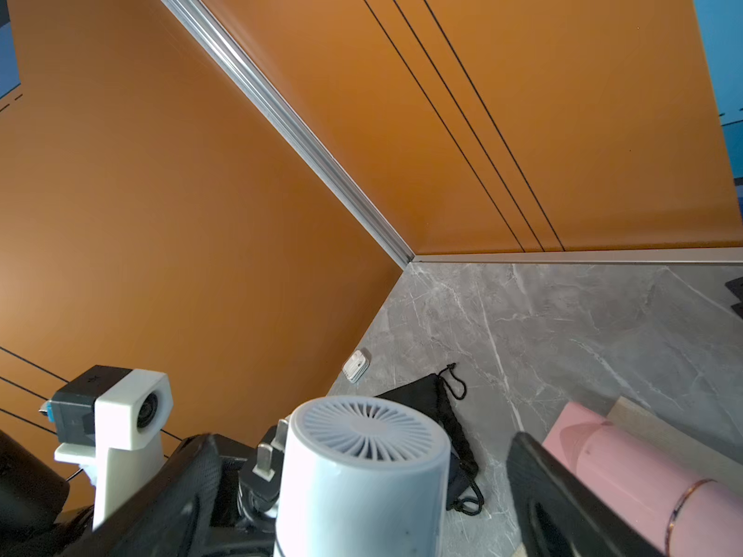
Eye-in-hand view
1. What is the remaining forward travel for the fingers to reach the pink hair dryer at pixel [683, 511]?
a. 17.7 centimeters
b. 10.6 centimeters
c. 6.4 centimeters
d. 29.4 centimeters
c. 6.4 centimeters
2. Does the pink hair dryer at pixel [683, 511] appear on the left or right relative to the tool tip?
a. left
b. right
b. right
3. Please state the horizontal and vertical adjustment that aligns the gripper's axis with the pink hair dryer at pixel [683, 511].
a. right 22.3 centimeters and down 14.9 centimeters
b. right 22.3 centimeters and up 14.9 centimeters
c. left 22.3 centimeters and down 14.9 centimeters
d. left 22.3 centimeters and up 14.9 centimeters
a. right 22.3 centimeters and down 14.9 centimeters
